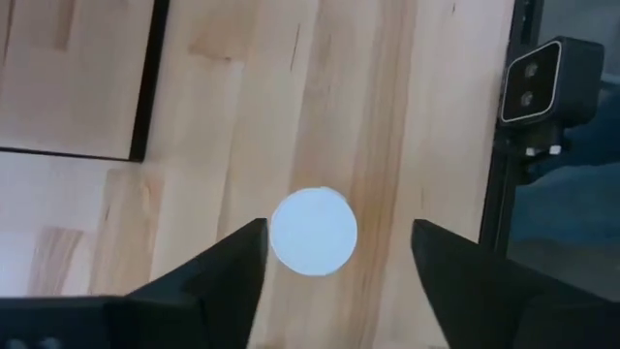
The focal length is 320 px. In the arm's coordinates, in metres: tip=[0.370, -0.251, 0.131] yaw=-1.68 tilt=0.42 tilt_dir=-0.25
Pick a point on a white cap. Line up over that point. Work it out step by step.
White cap: pixel (313, 231)
Where the gripper would land: (326, 221)
Offset right in the picture ≈ -0.008 m
Offset up in the picture ≈ -0.005 m
Picture right, in the arm's axes = (cos(yaw), sin(yaw)) = (cos(-1.68), sin(-1.68)) = (-0.109, -0.994)
Picture up, in the arm's axes = (-sin(yaw), cos(yaw)) = (0.994, -0.109)
Move = offset right × picture right + offset up × picture up = -0.008 × (-0.109, -0.994) + (-0.005) × (0.994, -0.109) = (-0.004, 0.008) m
Goal = tip + move = (0.370, -0.251) + (-0.004, 0.008) = (0.366, -0.243) m
Distance to move = √((-0.004)² + 0.008²) = 0.009 m
Lined up to begin with (within 0.02 m)? 0.009 < 0.02, so yes
